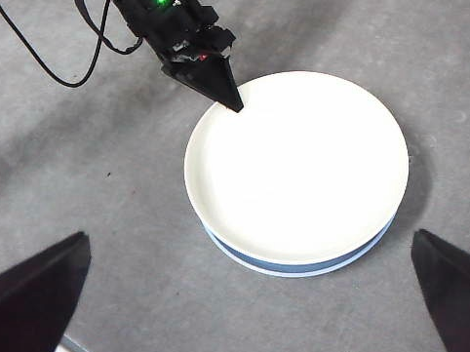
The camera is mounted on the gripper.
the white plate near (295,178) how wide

Something like 20 cm.

